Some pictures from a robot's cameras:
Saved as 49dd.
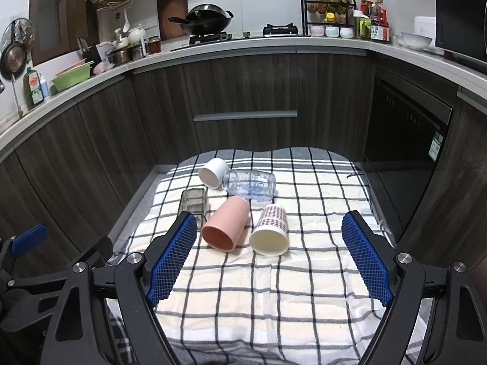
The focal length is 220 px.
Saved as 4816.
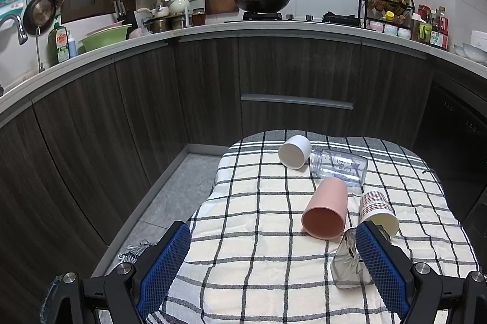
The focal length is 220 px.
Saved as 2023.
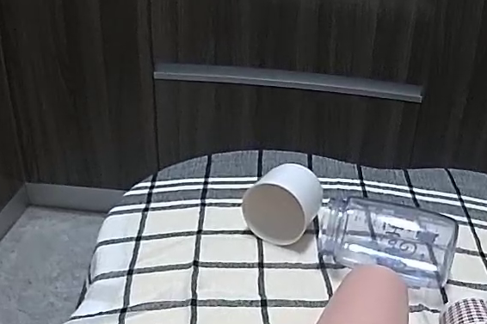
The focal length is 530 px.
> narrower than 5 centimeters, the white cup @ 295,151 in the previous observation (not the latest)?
nope
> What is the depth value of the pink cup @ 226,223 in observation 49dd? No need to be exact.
The z-distance from the camera to the pink cup @ 226,223 in observation 49dd is 38 centimeters.
